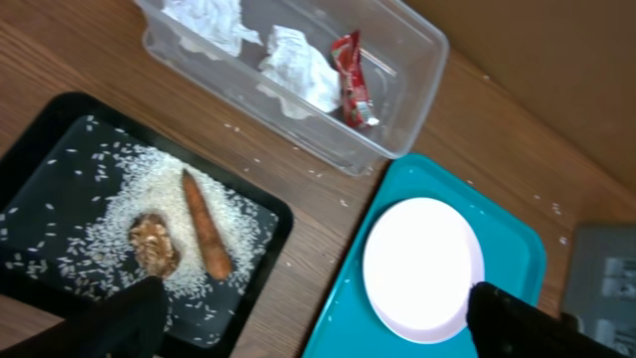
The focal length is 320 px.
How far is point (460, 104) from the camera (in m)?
0.52
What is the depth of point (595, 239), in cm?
52.1
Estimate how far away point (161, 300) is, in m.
0.09
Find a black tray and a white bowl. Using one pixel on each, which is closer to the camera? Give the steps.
Black tray: pixel (30, 188), depth: about 31.9 cm
White bowl: pixel (422, 265), depth: about 44.2 cm
Comparison: 31.9 < 44.2
Closer to the camera: black tray
